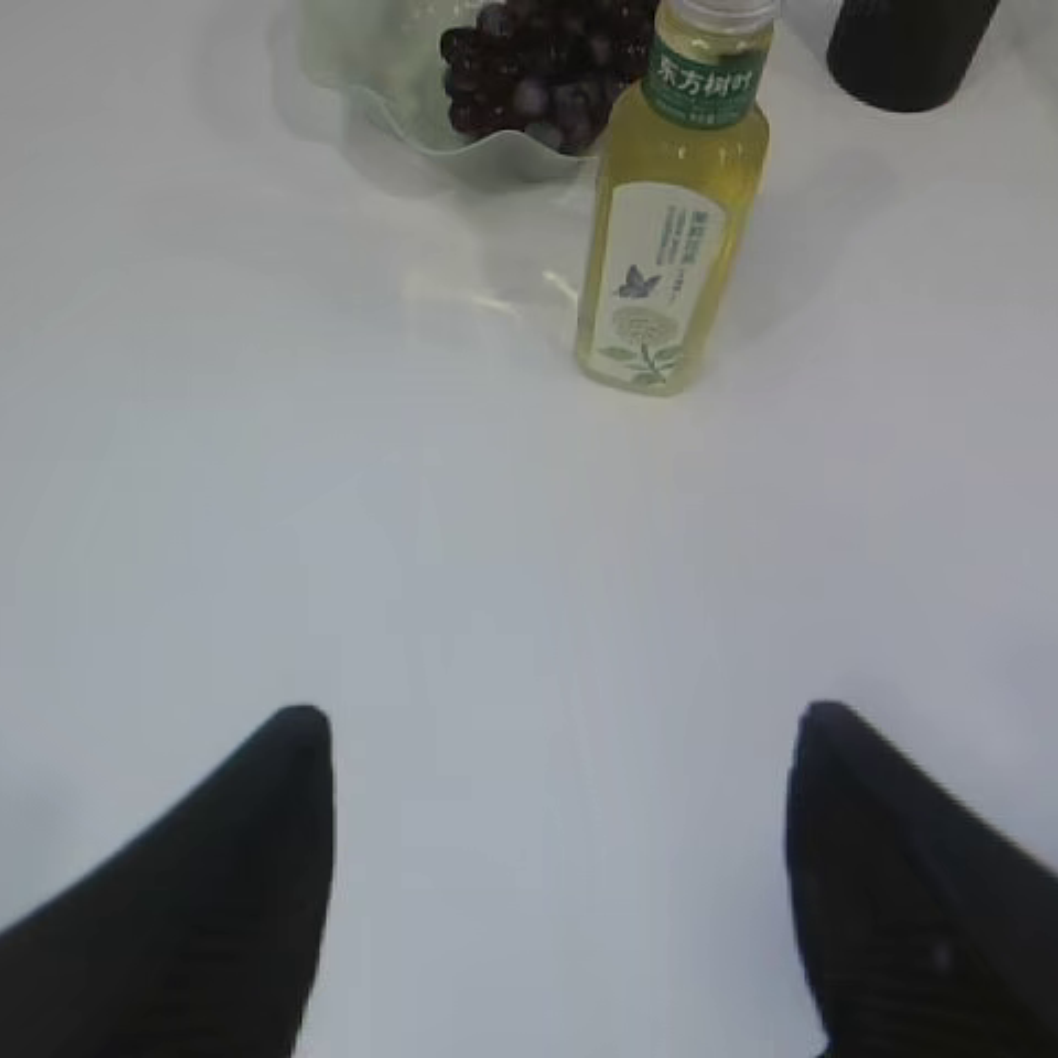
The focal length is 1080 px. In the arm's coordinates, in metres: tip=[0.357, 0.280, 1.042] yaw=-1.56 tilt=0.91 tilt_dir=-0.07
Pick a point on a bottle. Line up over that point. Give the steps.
Bottle: pixel (686, 142)
Going straight down, the gripper lands at: (471, 1017)
Offset right in the picture ≈ 0.054 m
Offset up in the picture ≈ 0.242 m
Picture right, in the arm's axes = (cos(yaw), sin(yaw)) = (cos(-1.56), sin(-1.56)) = (0.011, -1.000)
Picture up, in the arm's axes = (-sin(yaw), cos(yaw)) = (1.000, 0.011)
Move = offset right · picture right + offset up · picture up = 0.054 · (0.011, -1.000) + 0.242 · (1.000, 0.011) = (0.243, -0.051) m
Goal = tip + move = (0.357, 0.280) + (0.243, -0.051) = (0.600, 0.229) m
Length of the move = √(0.243² + (-0.051)²) = 0.248 m
Lined up before the move (within 0.02 m)? 0.248 ≥ 0.02, so no
